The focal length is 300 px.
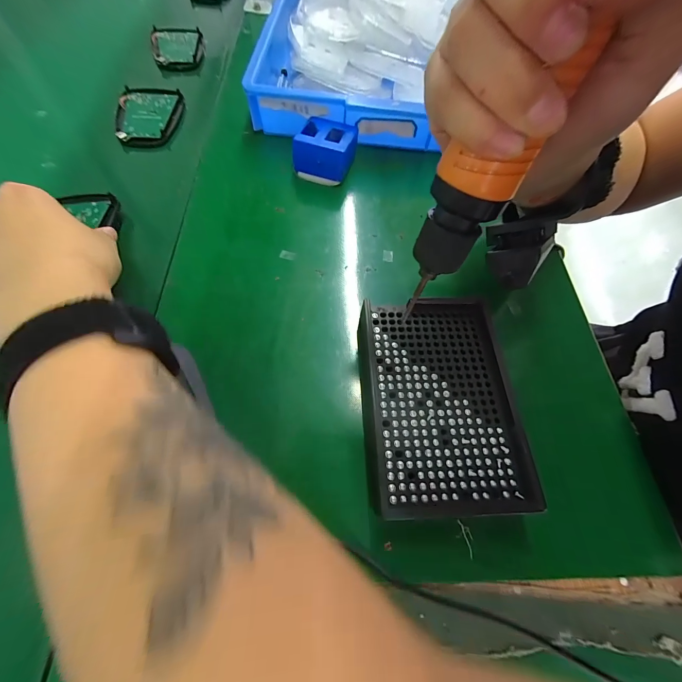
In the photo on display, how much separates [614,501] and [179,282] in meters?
0.384

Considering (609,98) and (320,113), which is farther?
(320,113)

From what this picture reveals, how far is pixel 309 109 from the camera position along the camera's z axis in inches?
11.84

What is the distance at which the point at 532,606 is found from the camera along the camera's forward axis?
0.164m

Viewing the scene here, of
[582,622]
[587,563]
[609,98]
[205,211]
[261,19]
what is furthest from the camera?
[261,19]

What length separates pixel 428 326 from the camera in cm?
22.1

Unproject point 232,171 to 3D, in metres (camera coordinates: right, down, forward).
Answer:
(-0.106, -0.166, 0.297)

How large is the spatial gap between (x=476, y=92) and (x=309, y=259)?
17.6cm

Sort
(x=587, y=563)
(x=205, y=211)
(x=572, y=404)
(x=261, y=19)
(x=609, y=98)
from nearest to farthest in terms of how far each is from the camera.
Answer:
(x=609, y=98) < (x=587, y=563) < (x=205, y=211) < (x=572, y=404) < (x=261, y=19)

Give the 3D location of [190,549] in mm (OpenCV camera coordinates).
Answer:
(-32, 44, 64)

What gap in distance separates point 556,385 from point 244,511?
0.342 m

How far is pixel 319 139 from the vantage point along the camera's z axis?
0.913 feet

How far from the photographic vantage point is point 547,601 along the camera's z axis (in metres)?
0.166

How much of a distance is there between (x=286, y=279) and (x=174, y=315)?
0.287 ft

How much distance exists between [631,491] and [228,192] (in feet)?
1.393

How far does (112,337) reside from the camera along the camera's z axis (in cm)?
11.4

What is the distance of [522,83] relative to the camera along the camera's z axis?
0.301ft

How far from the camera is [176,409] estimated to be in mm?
97

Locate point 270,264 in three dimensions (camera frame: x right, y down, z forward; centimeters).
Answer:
(-5.9, -6.4, 25.3)

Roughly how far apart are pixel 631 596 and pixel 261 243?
33.5cm

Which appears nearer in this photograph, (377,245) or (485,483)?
(485,483)

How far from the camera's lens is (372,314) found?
222mm

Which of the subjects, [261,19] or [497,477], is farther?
[261,19]
